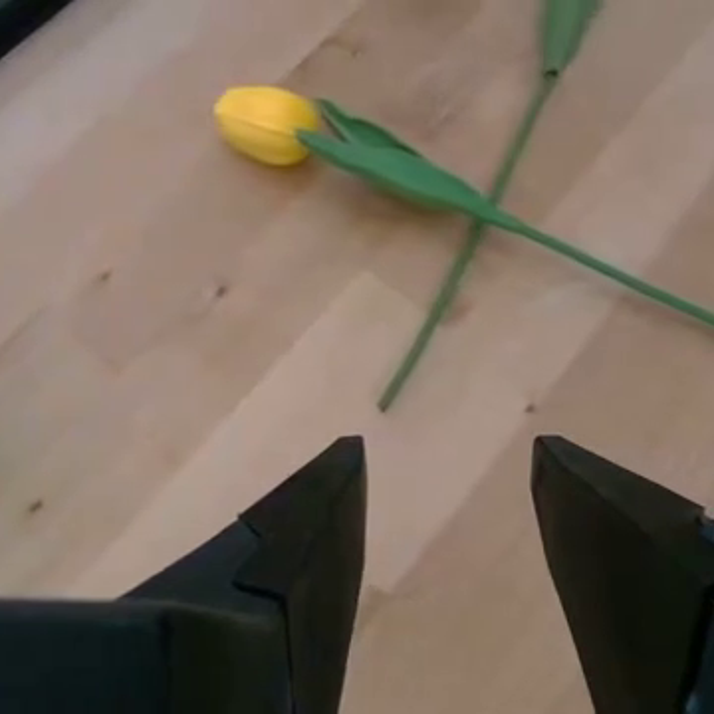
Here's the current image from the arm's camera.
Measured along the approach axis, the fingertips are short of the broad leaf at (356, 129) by 21 cm.
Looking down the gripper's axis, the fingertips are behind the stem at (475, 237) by 19 cm.
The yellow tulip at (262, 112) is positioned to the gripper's left.
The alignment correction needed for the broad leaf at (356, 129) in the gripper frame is 3 cm to the left and 6 cm up.
